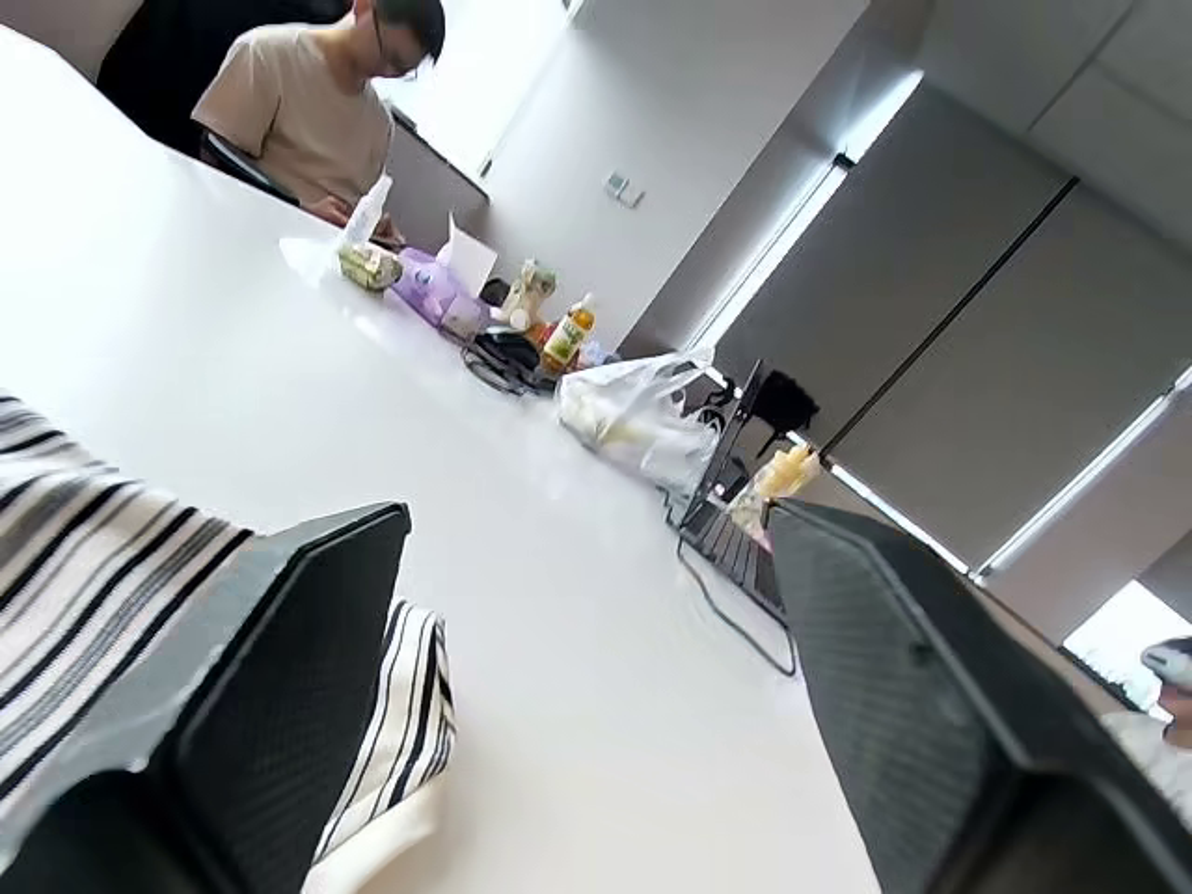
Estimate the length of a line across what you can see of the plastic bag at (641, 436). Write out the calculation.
Real size ≈ 16.7 cm
Opposite edges: (632, 362), (647, 477)
Size in the image = √((647 - 632)² + (477 - 362)²) = 116 px
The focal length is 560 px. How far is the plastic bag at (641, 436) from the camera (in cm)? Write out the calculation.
Distance = focal length × real size / size in the image = 560 × 16.7 / 116 = 80.6 cm
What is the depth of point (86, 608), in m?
0.180
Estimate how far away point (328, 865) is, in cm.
16.1
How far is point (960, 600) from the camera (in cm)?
6.3
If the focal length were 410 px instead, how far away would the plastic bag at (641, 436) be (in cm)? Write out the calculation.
Distance = focal length × real size / size in the image = 410 × 16.7 / 116 = 59.0 cm
